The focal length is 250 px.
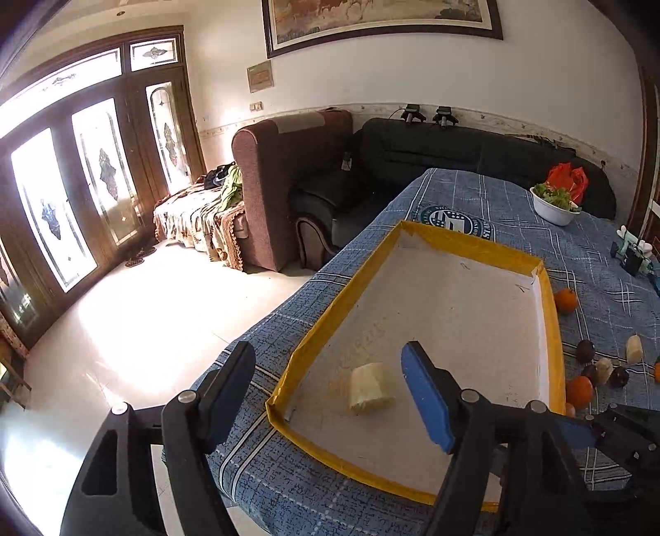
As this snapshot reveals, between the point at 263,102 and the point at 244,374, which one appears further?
the point at 263,102

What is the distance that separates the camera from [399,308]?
0.904ft

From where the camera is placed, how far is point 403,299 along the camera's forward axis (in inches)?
11.23

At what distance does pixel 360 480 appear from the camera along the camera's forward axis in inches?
4.47

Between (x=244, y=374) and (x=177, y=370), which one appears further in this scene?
(x=177, y=370)

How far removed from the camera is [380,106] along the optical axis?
1532 mm

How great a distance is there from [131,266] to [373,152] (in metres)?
2.437

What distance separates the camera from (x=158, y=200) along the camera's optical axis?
7.831 ft

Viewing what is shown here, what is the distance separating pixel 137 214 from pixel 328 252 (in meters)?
2.399

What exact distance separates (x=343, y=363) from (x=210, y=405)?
17.2 cm

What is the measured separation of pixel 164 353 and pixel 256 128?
4.229ft

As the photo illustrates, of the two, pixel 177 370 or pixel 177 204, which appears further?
pixel 177 204

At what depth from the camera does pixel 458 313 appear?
262 mm

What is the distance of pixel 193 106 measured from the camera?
2.316 meters

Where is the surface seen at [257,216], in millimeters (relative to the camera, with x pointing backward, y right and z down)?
(-1377, -411, -346)

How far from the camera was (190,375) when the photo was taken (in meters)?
1.046

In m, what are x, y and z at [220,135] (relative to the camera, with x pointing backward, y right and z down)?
(-2.454, -1.288, -1.668)

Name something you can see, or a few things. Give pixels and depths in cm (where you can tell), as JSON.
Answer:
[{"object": "yellow-rimmed white tray", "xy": [549, 297]}, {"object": "pale cream fruit chunk", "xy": [372, 386], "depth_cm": 17.4}]
